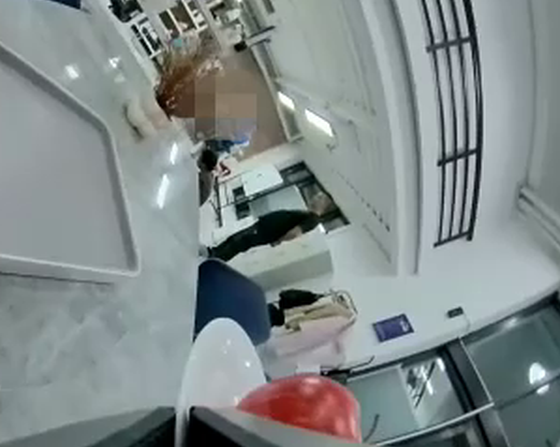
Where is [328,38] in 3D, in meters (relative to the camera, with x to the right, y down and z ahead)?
(0.762, -2.444, 3.704)

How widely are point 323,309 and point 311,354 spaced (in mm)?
562

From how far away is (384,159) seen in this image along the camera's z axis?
3409 mm

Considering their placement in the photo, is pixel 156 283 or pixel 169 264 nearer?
pixel 156 283

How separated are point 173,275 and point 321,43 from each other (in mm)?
4445

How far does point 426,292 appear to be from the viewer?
12.346ft

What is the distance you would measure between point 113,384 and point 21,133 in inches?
11.75

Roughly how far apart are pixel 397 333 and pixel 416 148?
209.7 cm

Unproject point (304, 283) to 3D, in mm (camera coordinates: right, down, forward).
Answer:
(386, 889, 4342)

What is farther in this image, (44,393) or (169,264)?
(169,264)

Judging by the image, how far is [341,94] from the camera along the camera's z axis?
4.22m

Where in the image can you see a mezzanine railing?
(442,4)

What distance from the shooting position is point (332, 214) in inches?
235.18

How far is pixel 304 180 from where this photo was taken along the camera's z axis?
6388mm

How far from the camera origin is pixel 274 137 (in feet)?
21.59

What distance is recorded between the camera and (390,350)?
325.5 centimetres

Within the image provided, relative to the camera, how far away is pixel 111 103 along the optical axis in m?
0.51

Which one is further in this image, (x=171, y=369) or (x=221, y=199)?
(x=221, y=199)
